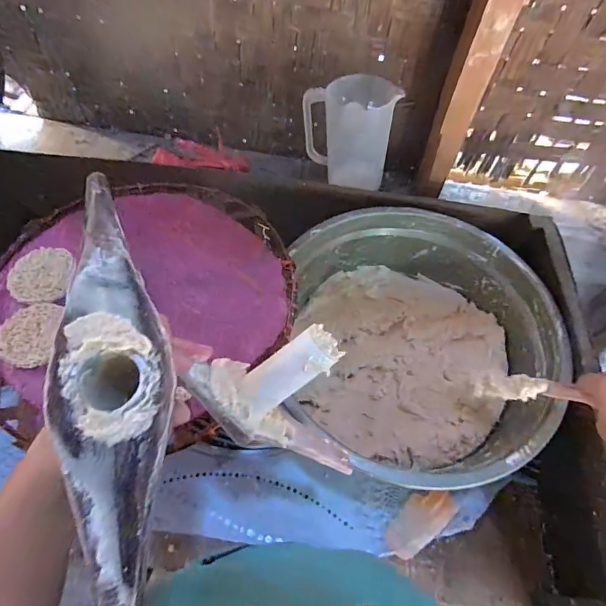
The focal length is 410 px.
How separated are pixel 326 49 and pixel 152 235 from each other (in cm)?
39.9

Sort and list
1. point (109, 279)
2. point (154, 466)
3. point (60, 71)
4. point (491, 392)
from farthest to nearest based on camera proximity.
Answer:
1. point (60, 71)
2. point (491, 392)
3. point (109, 279)
4. point (154, 466)

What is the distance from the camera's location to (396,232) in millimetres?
701

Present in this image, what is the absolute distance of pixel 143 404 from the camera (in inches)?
8.79

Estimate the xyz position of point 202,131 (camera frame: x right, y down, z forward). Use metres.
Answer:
(-0.197, -0.337, 0.814)

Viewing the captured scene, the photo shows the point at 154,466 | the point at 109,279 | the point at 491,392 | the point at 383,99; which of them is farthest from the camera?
the point at 383,99

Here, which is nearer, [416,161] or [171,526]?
[171,526]

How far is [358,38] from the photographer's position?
629 mm

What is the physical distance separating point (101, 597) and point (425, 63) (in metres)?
0.734

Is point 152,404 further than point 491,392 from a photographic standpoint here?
No

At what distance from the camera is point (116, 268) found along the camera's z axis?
0.247 m

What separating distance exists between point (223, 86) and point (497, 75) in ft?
1.503

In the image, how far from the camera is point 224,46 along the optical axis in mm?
674

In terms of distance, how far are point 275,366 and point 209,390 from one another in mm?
51

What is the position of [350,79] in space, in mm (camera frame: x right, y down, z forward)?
(77, -362, 672)

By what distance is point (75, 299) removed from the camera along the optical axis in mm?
240

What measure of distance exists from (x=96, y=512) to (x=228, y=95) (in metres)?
0.721

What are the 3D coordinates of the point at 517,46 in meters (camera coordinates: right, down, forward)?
(0.322, -0.383, 0.620)

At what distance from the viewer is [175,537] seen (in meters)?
0.558

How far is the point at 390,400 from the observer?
0.633m

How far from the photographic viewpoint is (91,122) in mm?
841

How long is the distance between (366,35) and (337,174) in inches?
8.49

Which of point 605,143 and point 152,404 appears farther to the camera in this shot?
point 605,143
